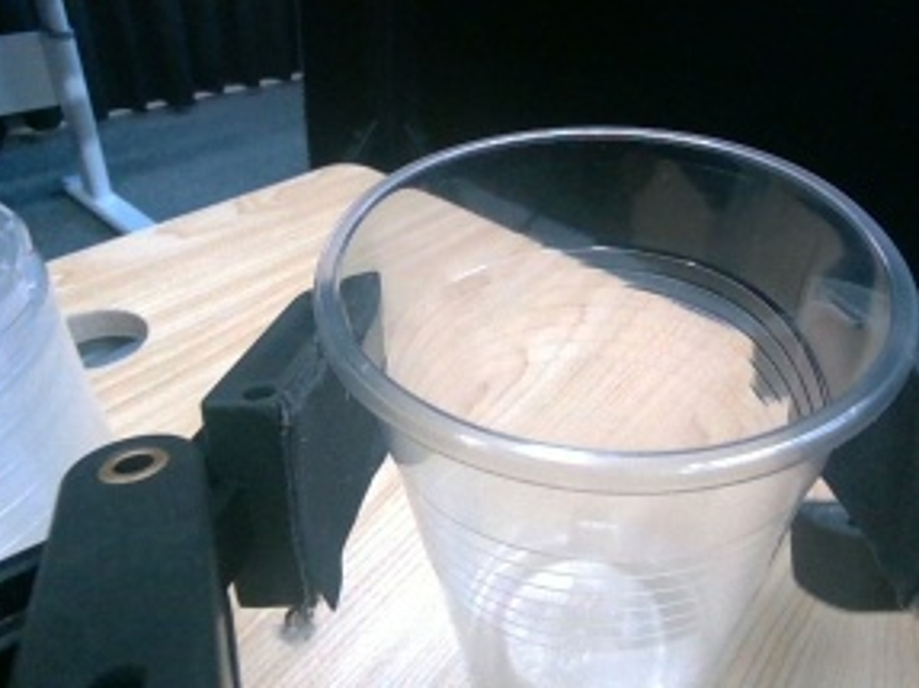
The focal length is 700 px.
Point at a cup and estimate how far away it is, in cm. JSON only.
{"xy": [626, 360], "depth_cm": 13.1}
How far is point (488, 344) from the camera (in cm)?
12.3
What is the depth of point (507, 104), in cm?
120.5
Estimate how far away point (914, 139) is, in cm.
83.6
